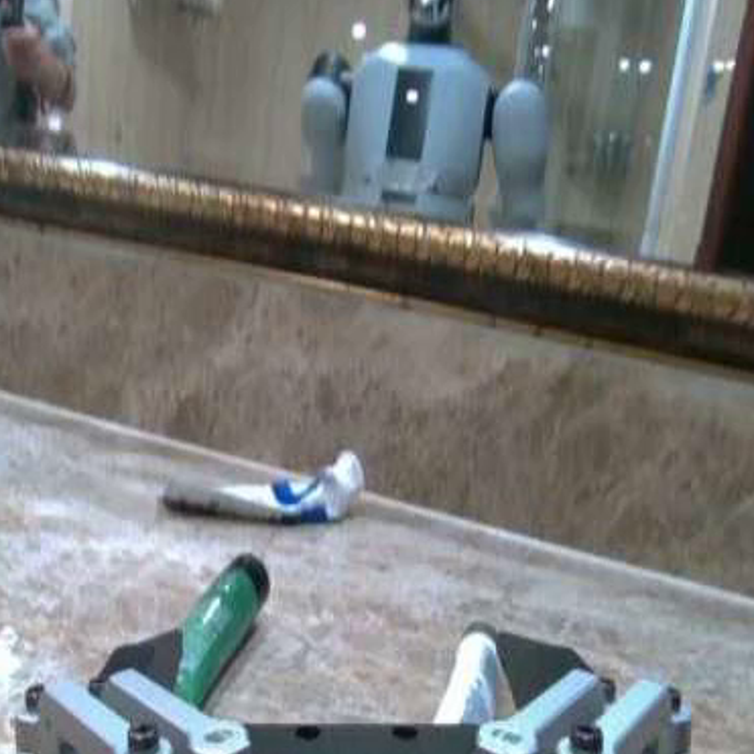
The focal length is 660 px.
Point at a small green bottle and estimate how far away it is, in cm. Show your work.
Position in the image: (224, 622)
Endpoints: (190, 609), (245, 645)
Size in pixels = √((245 − 190)² + (645 − 609)²) = 66 px
True size ≈ 3.0 cm
Distance = focal length × true size / size in pixels = 660 × 3.0 / 66 = 30.0 cm
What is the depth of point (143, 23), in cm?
260.4
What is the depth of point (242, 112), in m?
3.125
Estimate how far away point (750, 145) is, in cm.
146.0
